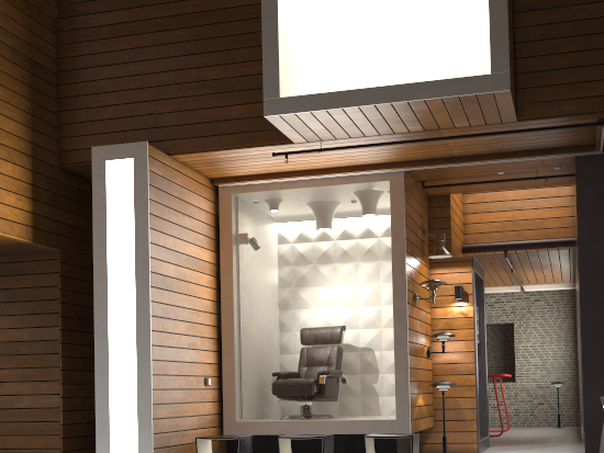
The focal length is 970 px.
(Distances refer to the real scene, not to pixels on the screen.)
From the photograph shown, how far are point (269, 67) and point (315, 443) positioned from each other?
159 inches

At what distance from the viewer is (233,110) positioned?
9360mm

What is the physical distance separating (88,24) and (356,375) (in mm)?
4976

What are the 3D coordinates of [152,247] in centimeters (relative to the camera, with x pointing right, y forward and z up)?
(-137, 891, -19)

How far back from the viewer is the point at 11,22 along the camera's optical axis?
919 cm

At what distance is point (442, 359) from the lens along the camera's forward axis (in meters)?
11.4

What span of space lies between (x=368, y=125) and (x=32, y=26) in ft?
11.3

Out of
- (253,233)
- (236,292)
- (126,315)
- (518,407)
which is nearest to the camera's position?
(126,315)

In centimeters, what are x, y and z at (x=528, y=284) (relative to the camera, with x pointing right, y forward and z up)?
(388, 1673, -100)

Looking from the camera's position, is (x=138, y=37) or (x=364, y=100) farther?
(x=138, y=37)

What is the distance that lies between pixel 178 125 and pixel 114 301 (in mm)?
1844

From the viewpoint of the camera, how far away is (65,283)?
31.7 feet

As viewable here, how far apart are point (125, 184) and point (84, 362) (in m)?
2.07

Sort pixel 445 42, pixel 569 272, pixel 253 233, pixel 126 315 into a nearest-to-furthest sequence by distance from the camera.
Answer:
pixel 126 315 → pixel 445 42 → pixel 253 233 → pixel 569 272

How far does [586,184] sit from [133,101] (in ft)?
14.8

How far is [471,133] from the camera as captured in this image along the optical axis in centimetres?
896

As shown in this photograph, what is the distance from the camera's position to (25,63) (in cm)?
936

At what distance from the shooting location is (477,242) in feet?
42.4

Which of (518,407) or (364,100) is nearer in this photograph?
(364,100)

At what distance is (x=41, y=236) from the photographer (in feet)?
30.6

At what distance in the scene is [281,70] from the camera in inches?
329

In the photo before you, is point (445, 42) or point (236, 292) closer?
point (445, 42)

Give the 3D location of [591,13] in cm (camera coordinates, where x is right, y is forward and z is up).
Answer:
(245, 860, 178)
